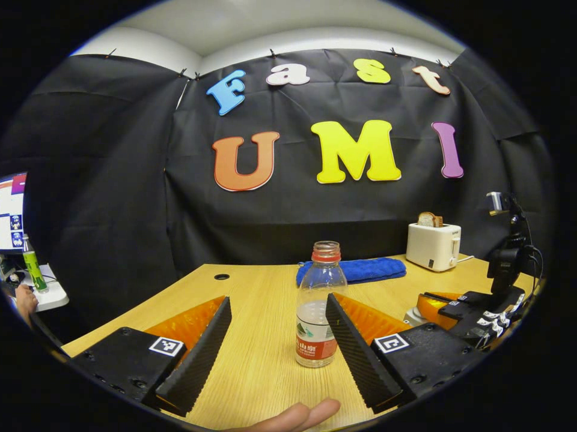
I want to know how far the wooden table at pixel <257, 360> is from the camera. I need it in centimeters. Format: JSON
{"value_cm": 19.9}
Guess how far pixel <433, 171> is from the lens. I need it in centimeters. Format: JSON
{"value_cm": 59.7}
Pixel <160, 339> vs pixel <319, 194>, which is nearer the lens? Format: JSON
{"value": "pixel <160, 339>"}
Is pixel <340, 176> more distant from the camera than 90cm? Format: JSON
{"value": false}
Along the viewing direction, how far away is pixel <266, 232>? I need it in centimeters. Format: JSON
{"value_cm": 70.3}
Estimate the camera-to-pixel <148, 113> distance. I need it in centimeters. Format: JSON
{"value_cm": 59.2}
